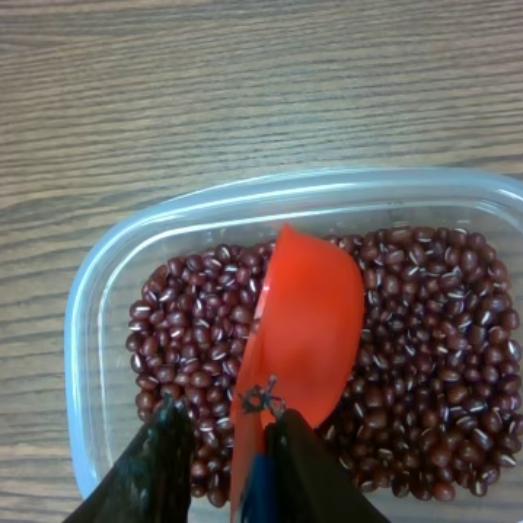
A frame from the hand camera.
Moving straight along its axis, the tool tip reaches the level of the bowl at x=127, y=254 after 0.067 meters.
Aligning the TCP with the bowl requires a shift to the left.
